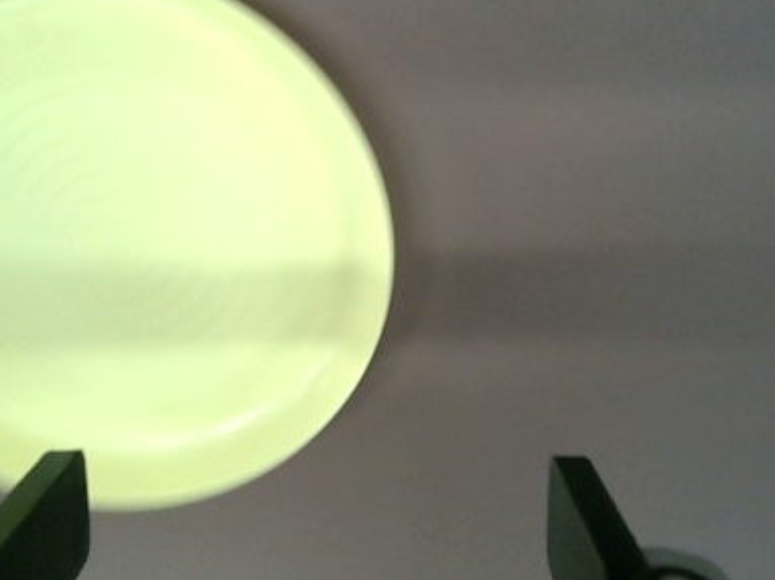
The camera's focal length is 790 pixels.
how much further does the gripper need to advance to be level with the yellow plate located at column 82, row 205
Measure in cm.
Around 9.5 cm to go.
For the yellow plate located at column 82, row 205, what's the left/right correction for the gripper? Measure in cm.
8.4 cm to the left.
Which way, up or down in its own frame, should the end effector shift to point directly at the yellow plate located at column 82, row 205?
Move the gripper up.
